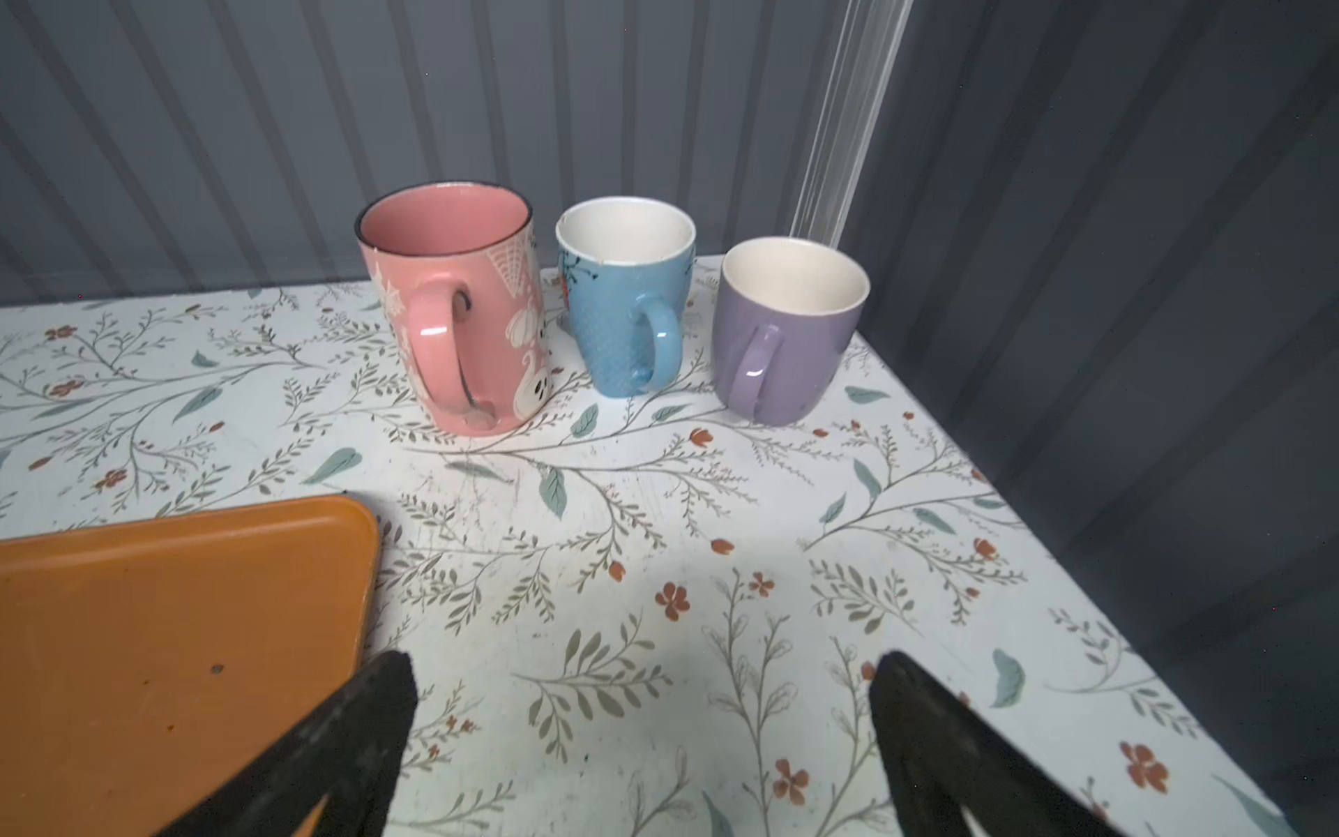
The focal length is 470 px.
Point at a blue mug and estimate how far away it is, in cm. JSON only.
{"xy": [625, 239], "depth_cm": 31.5}
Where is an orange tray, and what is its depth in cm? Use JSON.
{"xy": [183, 629], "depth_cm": 20.6}
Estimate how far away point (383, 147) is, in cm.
38.8
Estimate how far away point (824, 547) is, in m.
0.252
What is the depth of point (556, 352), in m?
0.359
